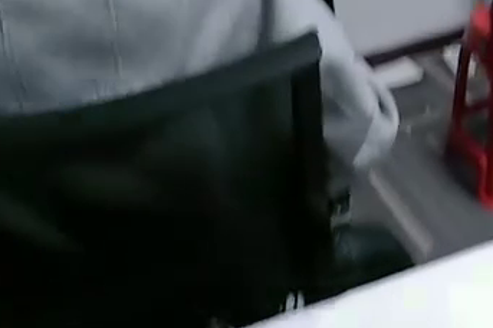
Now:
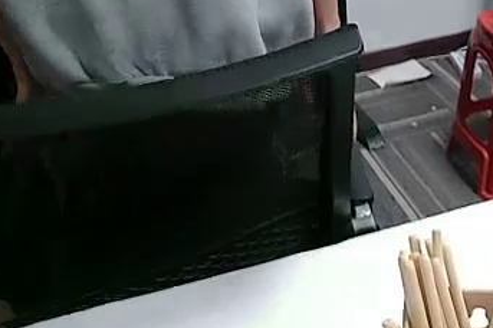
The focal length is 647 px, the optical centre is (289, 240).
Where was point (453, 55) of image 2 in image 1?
[446, 52]
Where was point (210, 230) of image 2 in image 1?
[201, 271]
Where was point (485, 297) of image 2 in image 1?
out of view
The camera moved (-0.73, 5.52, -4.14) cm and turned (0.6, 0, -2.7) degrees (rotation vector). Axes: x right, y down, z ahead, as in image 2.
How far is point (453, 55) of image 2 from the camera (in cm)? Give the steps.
In image 1: (446, 52)
Lens distortion: small
Corrected for the turn = (446, 52) rotated by (-0.6, 0, 2.7) degrees = (454, 67)
Disparity in y = 67 - 55 = 12 px
Pixels from centre = 67 - 240 = -173 px
Depth = (focal length * move down - pixels from centre * move ahead) / disparity = (647 * 5.52 - (-173) * (-4.14)) / 12 = (3571.44 - 716.22) / 12 = 2855.22 / 12 = 237.9 cm
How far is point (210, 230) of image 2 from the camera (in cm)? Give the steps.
In image 1: (201, 271)
Lens distortion: small
Corrected for the turn = (201, 271) rotated by (-0.6, 0, 2.7) degrees = (199, 274)
Disparity in y = 274 - 230 = 44 px
Pixels from centre = 274 - 240 = 34 px
Depth = (focal length * move down - pixels from centre * move ahead) / disparity = (647 * 5.52 - 34 * (-4.14)) / 44 = (3571.44 - (-140.76)) / 44 = 3712.2 / 44 = 84.4 cm
